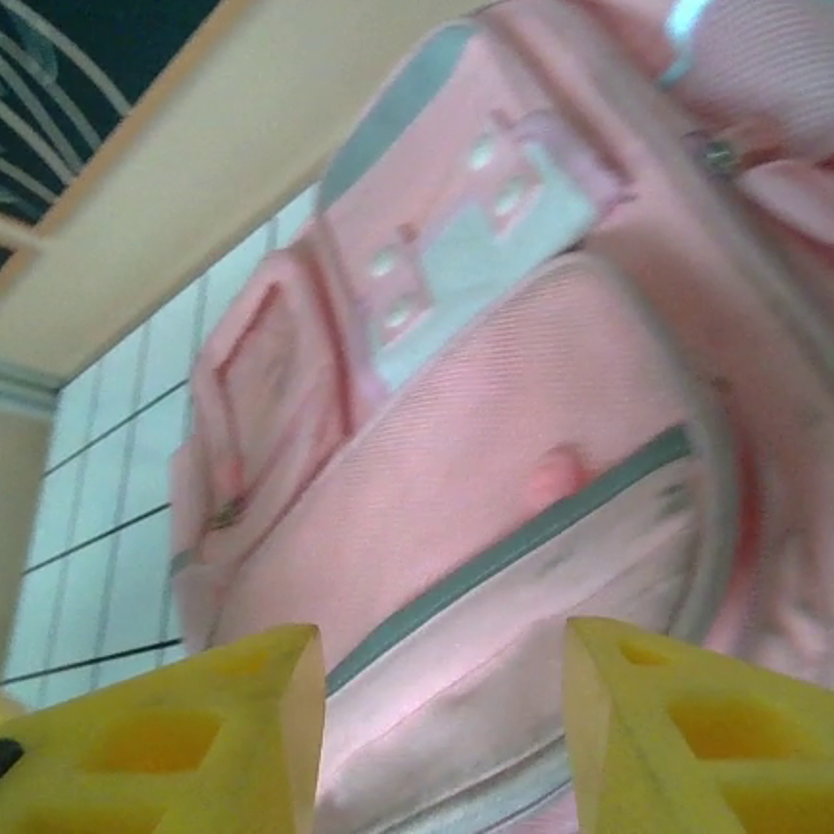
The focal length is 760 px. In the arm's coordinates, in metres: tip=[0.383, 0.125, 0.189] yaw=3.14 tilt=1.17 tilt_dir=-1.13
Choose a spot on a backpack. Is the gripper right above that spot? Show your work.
Backpack: at (638, 329)
Where the gripper would land: (784, 715)
Error right in the image ≈ -0.015 m
Error up in the image ≈ 0.100 m
Image right, in the arm's axes = (cos(yaw), sin(yaw)) = (cos(3.14), sin(3.14)) = (-1.000, 0.002)
Image up, in the arm's axes = (-sin(yaw), cos(yaw)) = (-0.002, -1.000)
Move = error right · image right + error up · image up = -0.015 · (-1.000, 0.002) + 0.100 · (-0.002, -1.000) = (0.015, -0.100) m
Target = tip + move = (0.383, 0.125) + (0.015, -0.100) = (0.398, 0.025) m
Distance to move = √(0.015² + (-0.100)²) = 0.101 m
Lined up (within 0.02 m)? 0.101 ≥ 0.02, so no
